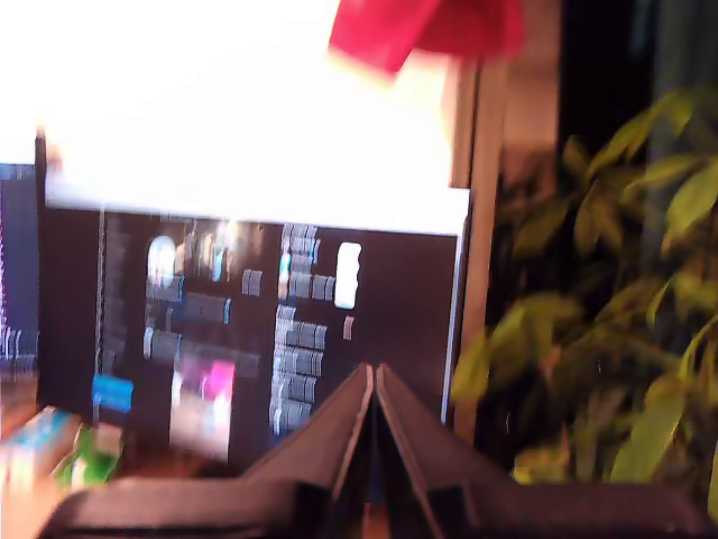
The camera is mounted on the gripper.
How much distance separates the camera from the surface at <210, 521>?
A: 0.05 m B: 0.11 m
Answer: A: 0.05 m
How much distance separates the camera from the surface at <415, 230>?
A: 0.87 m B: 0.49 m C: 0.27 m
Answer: B: 0.49 m
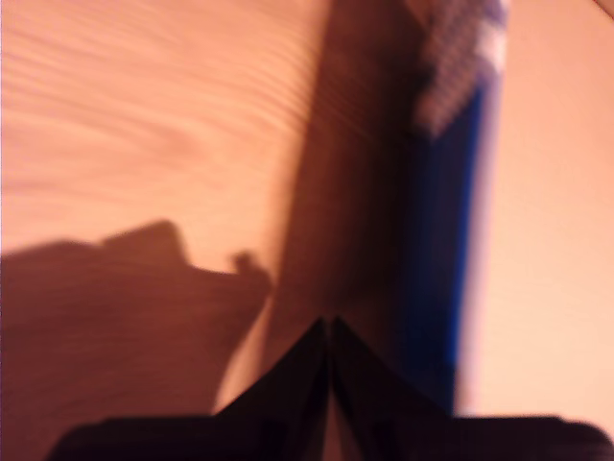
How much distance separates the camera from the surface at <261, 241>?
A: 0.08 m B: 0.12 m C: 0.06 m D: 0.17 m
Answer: D: 0.17 m
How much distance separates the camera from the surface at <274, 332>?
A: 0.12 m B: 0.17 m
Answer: B: 0.17 m
